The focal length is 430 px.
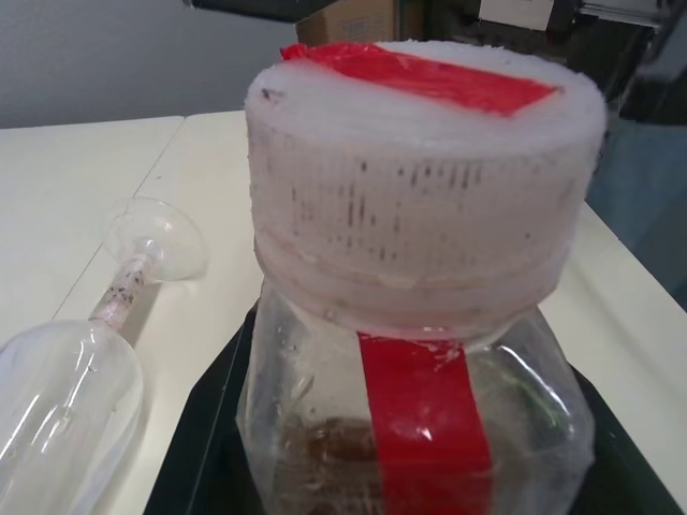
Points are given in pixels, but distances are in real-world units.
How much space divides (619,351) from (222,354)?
0.246 metres

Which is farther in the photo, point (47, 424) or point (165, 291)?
point (165, 291)

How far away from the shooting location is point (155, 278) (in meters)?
0.316

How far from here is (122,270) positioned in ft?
0.999

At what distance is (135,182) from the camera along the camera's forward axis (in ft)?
1.540

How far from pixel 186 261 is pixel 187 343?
0.087 metres

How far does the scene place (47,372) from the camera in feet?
0.791

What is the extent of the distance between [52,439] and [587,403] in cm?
25.7

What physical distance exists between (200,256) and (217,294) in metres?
0.049

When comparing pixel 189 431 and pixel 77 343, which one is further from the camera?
pixel 77 343

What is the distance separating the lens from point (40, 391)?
23.7 cm

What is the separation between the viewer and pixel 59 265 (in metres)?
0.355

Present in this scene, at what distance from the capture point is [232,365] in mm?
72

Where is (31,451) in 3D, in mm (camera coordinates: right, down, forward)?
(-162, 100, 217)

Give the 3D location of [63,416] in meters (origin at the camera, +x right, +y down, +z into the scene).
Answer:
(-0.154, 0.087, 0.231)

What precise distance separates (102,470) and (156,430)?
29mm

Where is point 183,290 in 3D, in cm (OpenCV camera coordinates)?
(-11.8, 2.4, 31.1)

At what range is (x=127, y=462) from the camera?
0.209m

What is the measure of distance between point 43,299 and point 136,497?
199 mm

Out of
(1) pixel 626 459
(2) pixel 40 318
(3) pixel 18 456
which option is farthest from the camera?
(2) pixel 40 318

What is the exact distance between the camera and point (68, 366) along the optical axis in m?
0.247

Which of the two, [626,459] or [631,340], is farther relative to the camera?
[631,340]

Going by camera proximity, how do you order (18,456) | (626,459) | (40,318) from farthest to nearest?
(40,318) → (18,456) → (626,459)
